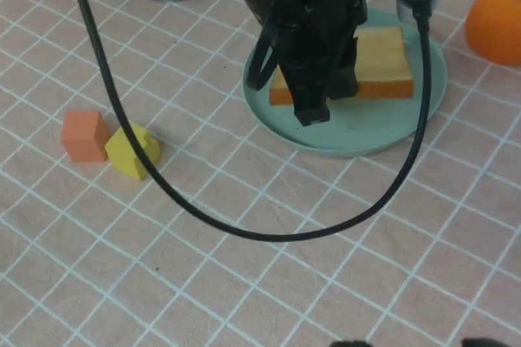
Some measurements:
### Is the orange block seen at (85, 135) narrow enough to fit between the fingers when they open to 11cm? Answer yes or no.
yes

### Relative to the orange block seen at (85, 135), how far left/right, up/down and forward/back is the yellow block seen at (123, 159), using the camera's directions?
3.7cm to the right, 2.4cm down, 1.1cm back

